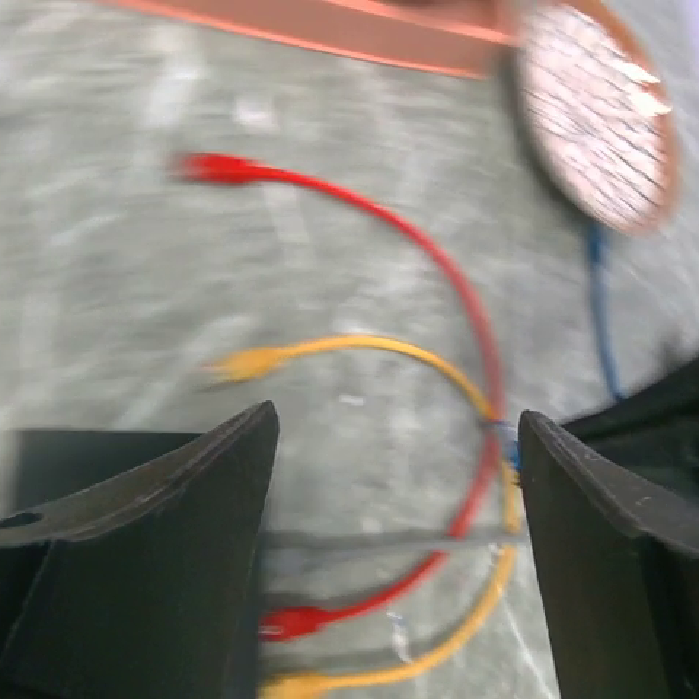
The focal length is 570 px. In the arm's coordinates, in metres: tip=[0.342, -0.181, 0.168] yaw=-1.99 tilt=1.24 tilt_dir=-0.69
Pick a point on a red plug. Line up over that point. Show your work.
Red plug: at (219, 168)
Spot straight below the gripper: (208, 455)
Error right in the image ≈ -0.015 m
Error up in the image ≈ 0.139 m
Image right, in the arm's axes = (cos(yaw), sin(yaw)) = (cos(-1.99), sin(-1.99)) = (-0.407, -0.913)
Image up, in the arm's axes = (-sin(yaw), cos(yaw)) = (0.913, -0.407)
Move = error right × image right + error up × image up = -0.015 × (-0.407, -0.913) + 0.139 × (0.913, -0.407) = (0.133, -0.043) m
Target = tip + move = (0.342, -0.181) + (0.133, -0.043) = (0.475, -0.224) m
Length of the move = √(0.133² + (-0.043)²) = 0.140 m
Lined up before the move (within 0.02 m)? 0.140 ≥ 0.02, so no
